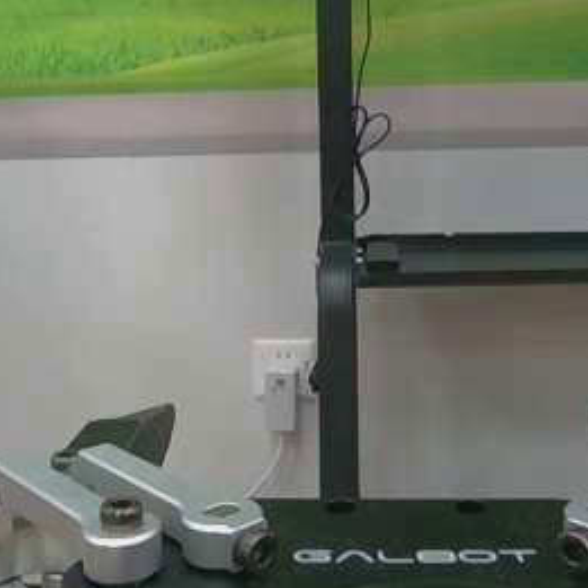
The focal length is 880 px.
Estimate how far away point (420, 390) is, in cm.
122.2
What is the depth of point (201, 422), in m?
1.25
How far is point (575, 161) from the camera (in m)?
1.17
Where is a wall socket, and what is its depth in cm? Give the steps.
Position in the image: (284, 361)
Edges: (282, 339), (282, 431)
Span in the image = 431 - 339 = 92 px
Actual span ≈ 12.5 cm
Depth = focal length * actual span / span in the image = 880 * 12.5 / 92 = 119.6 cm
